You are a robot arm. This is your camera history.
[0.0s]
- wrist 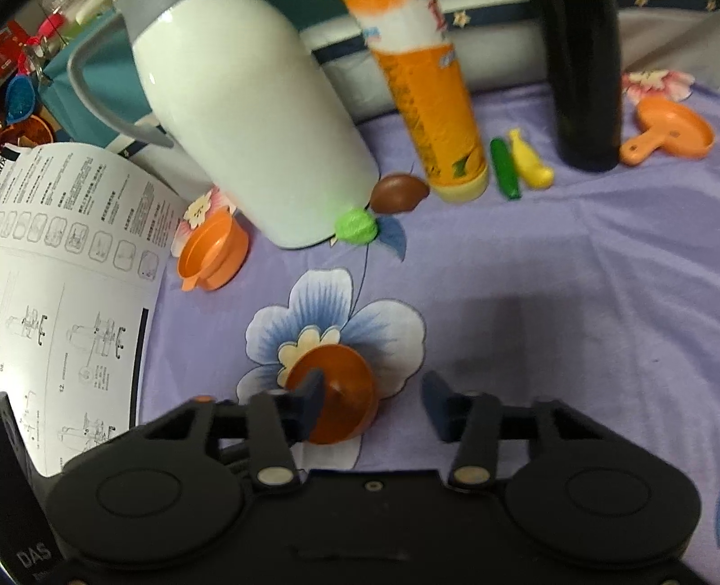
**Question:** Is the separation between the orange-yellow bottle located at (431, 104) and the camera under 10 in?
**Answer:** yep

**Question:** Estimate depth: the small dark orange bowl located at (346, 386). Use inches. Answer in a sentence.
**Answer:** From where the picture was taken, the small dark orange bowl located at (346, 386) is about 8.3 in away.

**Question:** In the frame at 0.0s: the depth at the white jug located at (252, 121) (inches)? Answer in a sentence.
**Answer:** Judging by eye, the white jug located at (252, 121) is 8.3 in from the camera.

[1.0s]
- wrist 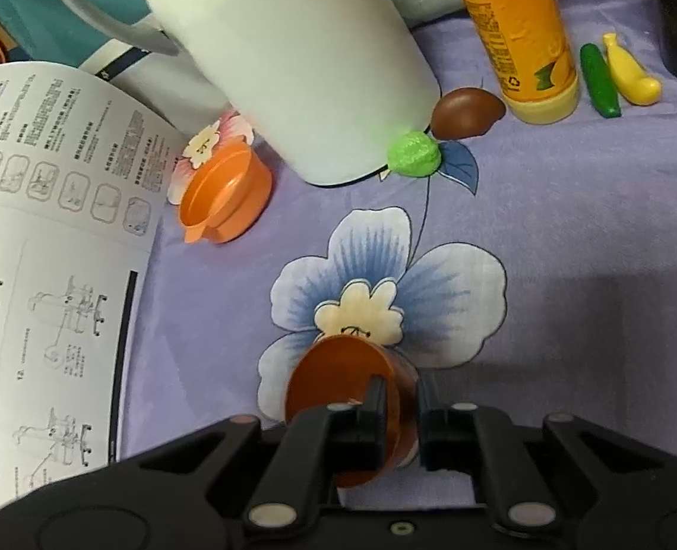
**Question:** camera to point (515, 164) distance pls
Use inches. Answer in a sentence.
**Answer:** Point (515, 164) has a depth from the camera of 10.0 in.

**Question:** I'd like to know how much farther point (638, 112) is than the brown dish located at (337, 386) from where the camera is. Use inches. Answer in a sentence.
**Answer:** The camera's distance to point (638, 112) is greater than its distance to the brown dish located at (337, 386) by 1.4 in.

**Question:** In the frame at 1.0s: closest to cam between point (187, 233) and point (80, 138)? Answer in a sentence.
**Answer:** Of point (187, 233) and point (80, 138), the lower depth value goes to point (187, 233).

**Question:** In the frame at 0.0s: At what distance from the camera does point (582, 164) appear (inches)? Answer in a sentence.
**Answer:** From the lens, point (582, 164) is about 8.9 in away.

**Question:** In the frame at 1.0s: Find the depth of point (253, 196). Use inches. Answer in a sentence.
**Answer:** The z-distance from the camera to point (253, 196) is 14.4 in.

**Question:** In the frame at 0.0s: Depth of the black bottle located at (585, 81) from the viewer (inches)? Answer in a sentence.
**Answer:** The picture puts the black bottle located at (585, 81) at a depth of 6.5 in.

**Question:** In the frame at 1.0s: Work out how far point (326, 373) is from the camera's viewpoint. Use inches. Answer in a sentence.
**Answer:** The z-distance from the camera to point (326, 373) is 7.1 in.

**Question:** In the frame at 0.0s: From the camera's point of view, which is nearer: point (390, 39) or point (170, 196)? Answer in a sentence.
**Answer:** Checking point (390, 39) against point (170, 196), the one with less depth is point (390, 39).

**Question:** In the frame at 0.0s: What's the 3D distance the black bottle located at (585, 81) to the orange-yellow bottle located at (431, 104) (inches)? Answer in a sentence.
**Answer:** In the real scene, the black bottle located at (585, 81) and the orange-yellow bottle located at (431, 104) are separated by 4.7 in, point to point.

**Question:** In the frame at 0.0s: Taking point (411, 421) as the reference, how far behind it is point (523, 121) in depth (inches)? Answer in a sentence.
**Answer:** How much farther point (523, 121) is than point (411, 421) from the camera: 3.0 in.

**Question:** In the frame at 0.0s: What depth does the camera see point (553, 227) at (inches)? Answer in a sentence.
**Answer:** Measured from the camera, point (553, 227) is 8.7 in away.

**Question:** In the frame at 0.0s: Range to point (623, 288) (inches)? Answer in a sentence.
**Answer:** In camera coordinates, point (623, 288) has a depth of 7.0 in.

